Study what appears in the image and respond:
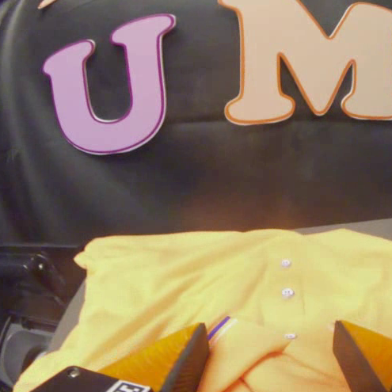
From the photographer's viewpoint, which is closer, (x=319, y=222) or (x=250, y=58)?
(x=250, y=58)

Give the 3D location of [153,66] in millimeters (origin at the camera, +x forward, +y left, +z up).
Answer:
(394, 92, 254)

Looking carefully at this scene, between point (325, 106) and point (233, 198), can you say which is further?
point (233, 198)

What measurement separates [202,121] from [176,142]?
0.063 metres

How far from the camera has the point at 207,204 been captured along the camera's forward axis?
0.516m

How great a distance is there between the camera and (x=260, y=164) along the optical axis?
0.457m

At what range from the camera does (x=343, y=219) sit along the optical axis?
48.4cm

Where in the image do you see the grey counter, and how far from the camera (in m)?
[388, 229], 0.260 m

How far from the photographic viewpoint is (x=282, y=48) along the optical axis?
34.1cm

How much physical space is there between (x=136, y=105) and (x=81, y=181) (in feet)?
0.760

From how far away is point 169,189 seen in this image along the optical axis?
51.6cm

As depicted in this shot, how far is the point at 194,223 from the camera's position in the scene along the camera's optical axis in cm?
54.4

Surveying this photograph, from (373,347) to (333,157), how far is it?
16.61 inches

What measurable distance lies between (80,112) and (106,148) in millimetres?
110

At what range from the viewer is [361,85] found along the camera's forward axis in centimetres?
34.6

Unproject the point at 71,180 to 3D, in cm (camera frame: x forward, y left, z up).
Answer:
(55.4, 29.3, 4.9)

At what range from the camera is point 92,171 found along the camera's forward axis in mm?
535
